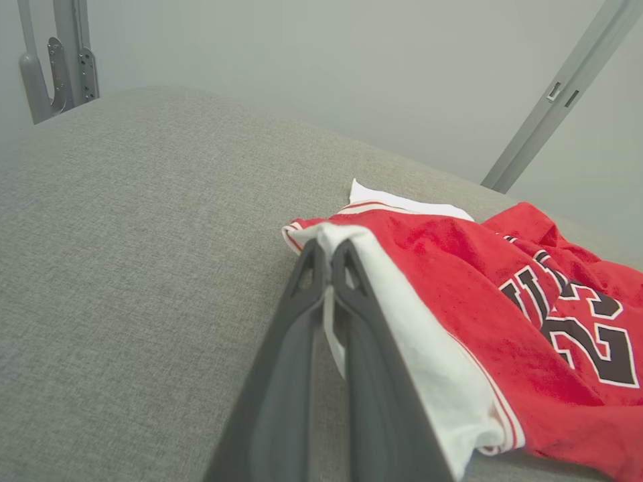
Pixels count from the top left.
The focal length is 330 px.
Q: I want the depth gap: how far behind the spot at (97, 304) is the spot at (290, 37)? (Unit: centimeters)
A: 46.3 cm.
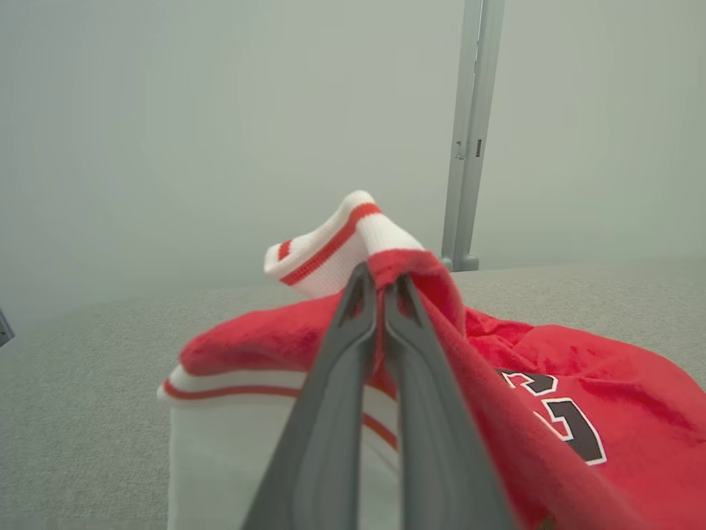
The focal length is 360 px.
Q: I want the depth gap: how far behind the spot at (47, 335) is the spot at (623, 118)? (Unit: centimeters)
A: 30.7 cm.
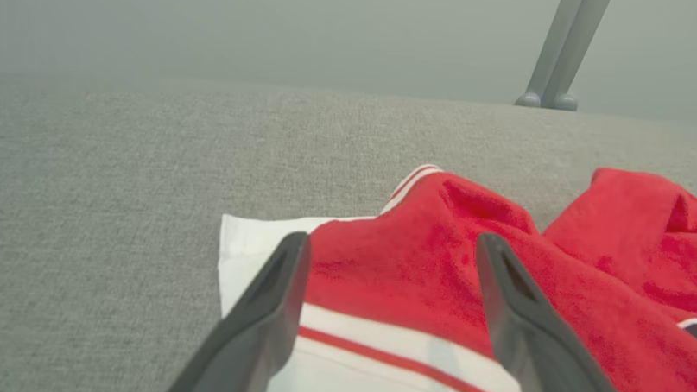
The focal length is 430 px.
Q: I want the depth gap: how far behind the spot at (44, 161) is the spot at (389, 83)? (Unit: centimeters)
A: 39.7 cm.
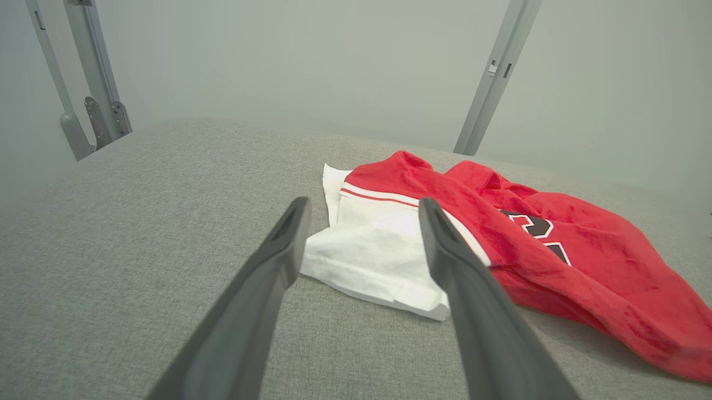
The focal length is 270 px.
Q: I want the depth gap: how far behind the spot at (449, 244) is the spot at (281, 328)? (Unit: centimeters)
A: 9.9 cm.
